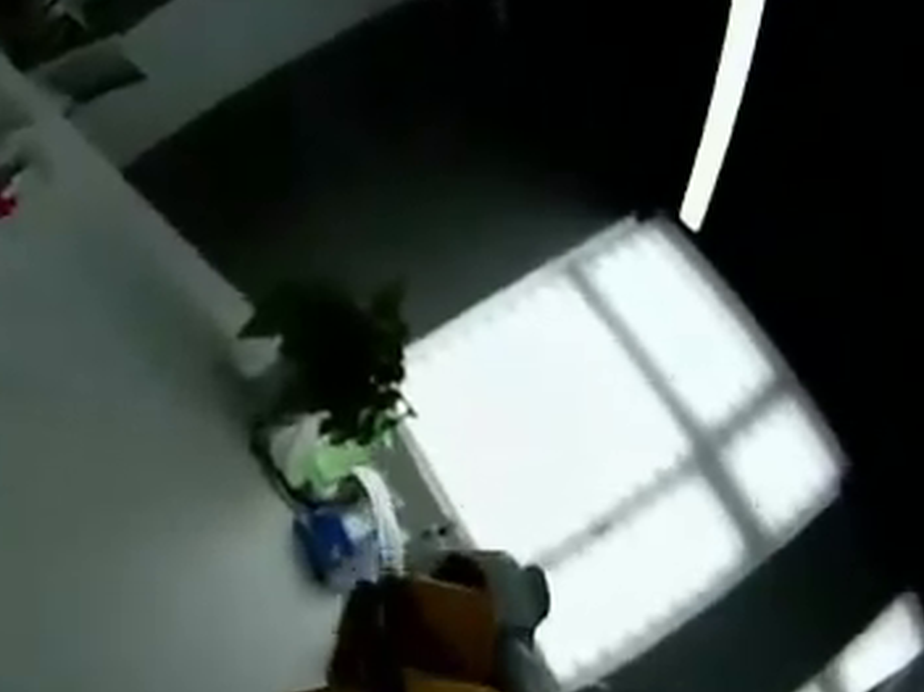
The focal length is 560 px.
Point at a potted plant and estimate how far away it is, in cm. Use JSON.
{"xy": [338, 403], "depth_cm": 112.1}
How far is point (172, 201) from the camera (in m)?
3.156
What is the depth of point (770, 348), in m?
2.300
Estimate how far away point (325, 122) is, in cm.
309.1
